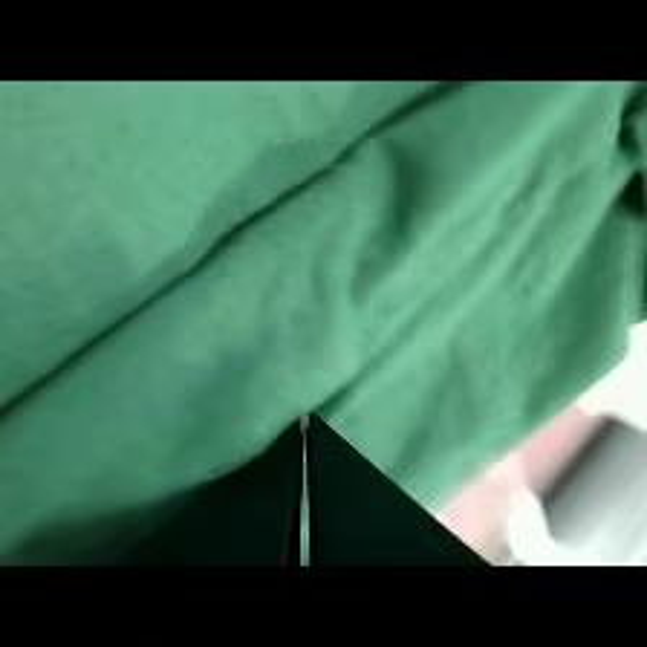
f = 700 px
I'd like the distance from the camera to point [610, 466]. Roughly is fine. Say it as you would aloud.
Answer: forty-one centimetres
Less than 30 centimetres between the lens and point [599, 466]? Return a boolean.
Answer: false
Judging from the image, how far is point [599, 466] from point [636, 434]? Roughly is fine. Say it as you would aloud.
Answer: three centimetres
is point [636, 434] closer than 20 centimetres to the camera
Return a boolean.
Answer: false
What distance separates point [634, 483] from the camera? Roughly is fine. Say it as you would aloud.
Answer: forty-two centimetres
If I'm looking through this camera, how far away is point [639, 446]? Roughly is fine. Say it as you would aloud.
Answer: forty-two centimetres
How far are point [634, 483] and point [550, 521] from each other? Roughly is fine. Say it as you would aloud.
Answer: seven centimetres
I want to know how far point [550, 521] is from the camera. Roughly is fine. Say it as you would aloud.
Answer: forty centimetres
